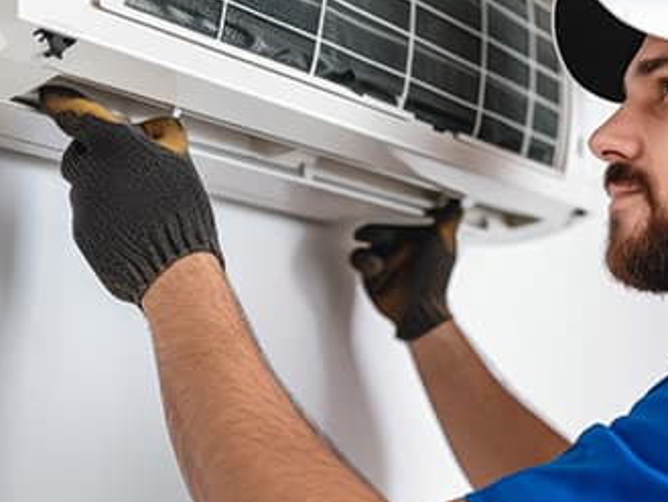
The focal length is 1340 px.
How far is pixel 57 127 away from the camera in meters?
1.05

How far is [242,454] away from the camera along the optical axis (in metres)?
0.85

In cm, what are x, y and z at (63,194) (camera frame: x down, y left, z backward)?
(-5, 23, -117)

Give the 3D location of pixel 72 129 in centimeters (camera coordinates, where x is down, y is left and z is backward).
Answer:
(-9, 19, -99)

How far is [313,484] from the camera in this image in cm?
83

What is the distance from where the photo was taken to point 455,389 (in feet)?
4.79

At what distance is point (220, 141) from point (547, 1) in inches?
18.1

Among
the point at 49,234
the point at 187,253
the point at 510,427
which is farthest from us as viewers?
the point at 510,427

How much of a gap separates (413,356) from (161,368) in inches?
23.2

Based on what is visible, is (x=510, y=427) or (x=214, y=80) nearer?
(x=214, y=80)

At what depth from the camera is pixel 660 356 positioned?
222cm

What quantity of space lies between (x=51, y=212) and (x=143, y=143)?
20 cm

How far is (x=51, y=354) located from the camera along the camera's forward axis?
1149 millimetres

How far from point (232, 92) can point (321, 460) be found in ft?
1.00

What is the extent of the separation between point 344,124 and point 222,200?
258mm

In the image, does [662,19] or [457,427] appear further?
[457,427]

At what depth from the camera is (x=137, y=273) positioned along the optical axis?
981 millimetres

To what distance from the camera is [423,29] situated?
1.19 meters

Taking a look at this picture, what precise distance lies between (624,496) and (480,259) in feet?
3.08

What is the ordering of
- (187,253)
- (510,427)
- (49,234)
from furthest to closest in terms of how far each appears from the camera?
(510,427), (49,234), (187,253)

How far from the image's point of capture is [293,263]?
143 centimetres

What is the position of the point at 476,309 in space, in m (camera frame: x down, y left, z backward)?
(0.07, -0.18, -1.68)

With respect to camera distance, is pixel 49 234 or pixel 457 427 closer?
pixel 49 234
